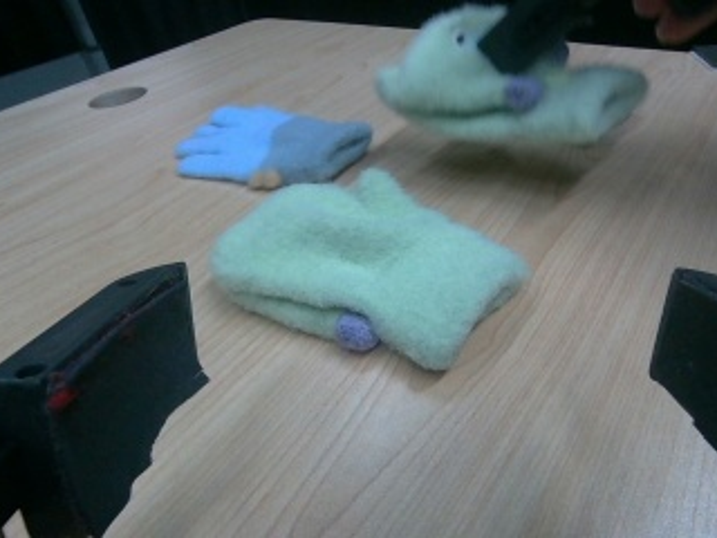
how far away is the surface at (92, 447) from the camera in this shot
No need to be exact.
67 millimetres
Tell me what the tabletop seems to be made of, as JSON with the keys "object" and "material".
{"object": "tabletop", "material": "wood or wood-look laminate"}
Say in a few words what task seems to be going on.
Picking up or sorting gloves and mittens
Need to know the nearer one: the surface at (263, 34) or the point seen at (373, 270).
the point seen at (373, 270)
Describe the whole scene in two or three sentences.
Two fuzzy pale green mittens with purple details and a blue and grey glove are on or above a light wood-grain table. One green mitten lies in the middle, while the other is held up by a dark gripper at the upper right. Dark gripper jaws also show at the left and right edges of the view.
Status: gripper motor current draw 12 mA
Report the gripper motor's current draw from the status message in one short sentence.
The gripper motor is drawing 12 mA.
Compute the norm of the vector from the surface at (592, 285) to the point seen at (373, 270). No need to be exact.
86 millimetres
